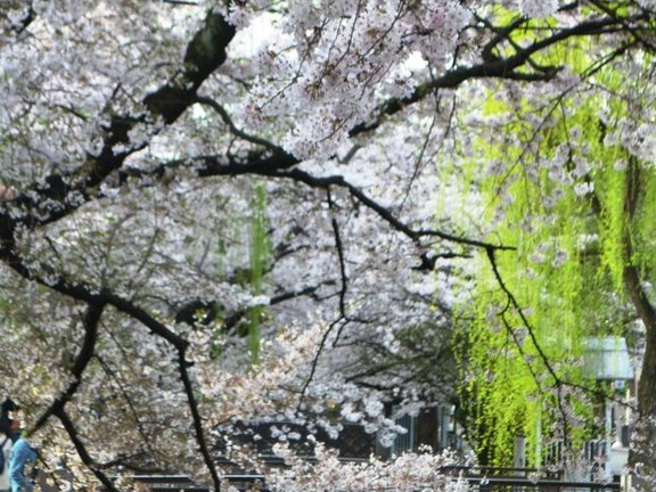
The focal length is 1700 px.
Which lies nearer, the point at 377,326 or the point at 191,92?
the point at 191,92

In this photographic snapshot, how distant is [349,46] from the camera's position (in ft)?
24.4

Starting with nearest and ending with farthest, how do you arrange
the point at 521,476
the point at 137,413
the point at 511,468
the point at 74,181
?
1. the point at 74,181
2. the point at 137,413
3. the point at 511,468
4. the point at 521,476

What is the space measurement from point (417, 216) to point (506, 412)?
17.7 feet

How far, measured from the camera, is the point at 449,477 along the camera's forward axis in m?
16.8

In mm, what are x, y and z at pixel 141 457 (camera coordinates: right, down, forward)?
(-1682, 1908, 15269)

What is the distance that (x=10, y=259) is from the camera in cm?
1220

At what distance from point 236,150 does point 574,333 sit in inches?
192

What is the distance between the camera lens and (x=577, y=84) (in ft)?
37.3

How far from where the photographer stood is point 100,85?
1437cm

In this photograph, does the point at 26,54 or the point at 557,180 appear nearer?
the point at 26,54

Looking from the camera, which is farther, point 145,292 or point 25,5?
point 145,292

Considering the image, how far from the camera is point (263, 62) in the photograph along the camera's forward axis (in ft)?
30.1

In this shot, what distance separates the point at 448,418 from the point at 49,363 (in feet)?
75.2

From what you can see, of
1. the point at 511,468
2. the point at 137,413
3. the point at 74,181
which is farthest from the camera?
the point at 511,468

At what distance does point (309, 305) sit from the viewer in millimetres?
28897

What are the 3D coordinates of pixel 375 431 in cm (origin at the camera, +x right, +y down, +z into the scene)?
(79, 311, 2847)

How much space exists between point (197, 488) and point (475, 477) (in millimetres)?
4803

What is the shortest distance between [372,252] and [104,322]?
446cm

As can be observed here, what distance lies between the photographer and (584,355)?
18116 millimetres

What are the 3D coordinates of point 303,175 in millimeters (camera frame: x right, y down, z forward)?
(-179, -513, 12410)

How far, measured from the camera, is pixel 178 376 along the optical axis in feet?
58.1

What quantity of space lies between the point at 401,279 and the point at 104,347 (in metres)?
10.3
